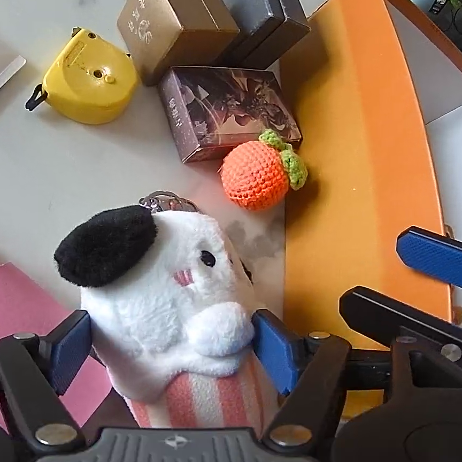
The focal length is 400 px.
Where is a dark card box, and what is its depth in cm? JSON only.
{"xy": [226, 112], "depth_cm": 23.7}
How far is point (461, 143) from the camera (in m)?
0.336
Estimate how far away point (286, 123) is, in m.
0.258
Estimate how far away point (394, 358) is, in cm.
8.0
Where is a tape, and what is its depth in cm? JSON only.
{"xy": [87, 83], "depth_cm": 20.6}
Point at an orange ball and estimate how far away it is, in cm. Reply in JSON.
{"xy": [260, 179], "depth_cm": 21.6}
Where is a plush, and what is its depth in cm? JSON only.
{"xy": [168, 289], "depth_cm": 13.2}
